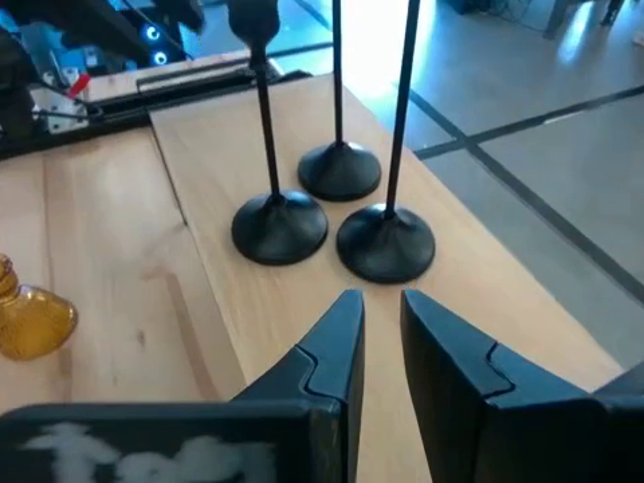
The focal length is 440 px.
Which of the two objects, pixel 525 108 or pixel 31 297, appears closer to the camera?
pixel 31 297

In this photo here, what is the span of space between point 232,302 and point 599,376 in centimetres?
21.7

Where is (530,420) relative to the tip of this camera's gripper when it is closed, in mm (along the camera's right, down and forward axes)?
(6, 3, -61)

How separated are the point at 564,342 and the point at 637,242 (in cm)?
174.7

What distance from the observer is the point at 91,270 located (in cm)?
48.7

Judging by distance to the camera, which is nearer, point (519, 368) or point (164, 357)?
point (519, 368)

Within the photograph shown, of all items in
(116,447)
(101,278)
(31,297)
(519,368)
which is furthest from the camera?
(101,278)

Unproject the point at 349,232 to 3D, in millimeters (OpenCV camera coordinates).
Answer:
(19, -6, 298)

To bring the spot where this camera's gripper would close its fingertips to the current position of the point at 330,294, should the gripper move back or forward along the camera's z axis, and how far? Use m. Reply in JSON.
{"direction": "forward", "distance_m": 0.169}

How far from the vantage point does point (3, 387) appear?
39.9 centimetres

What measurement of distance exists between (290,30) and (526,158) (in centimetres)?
191.1

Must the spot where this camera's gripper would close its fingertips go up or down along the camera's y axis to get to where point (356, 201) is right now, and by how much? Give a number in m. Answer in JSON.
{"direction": "up", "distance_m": 0.048}

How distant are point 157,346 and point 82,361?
0.067m

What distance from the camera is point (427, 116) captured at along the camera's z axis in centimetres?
223.4

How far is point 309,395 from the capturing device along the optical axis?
6.0 cm

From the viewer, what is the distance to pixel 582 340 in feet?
0.812

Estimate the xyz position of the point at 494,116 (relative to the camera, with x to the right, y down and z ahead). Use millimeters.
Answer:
(908, -660, 2225)

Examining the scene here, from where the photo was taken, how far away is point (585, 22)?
10.070 feet

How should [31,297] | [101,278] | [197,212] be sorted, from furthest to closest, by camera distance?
1. [101,278]
2. [31,297]
3. [197,212]

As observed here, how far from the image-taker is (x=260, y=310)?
0.891ft

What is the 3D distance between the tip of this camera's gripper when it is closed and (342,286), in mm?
173

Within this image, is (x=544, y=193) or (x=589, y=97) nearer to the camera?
(x=544, y=193)

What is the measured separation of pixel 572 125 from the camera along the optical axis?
2164 millimetres

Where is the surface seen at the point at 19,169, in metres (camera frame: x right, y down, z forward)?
(-0.408, -0.097, 0.611)

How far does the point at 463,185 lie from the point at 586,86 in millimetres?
1286

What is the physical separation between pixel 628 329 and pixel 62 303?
157.4 centimetres

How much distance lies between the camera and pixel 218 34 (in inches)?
115.46
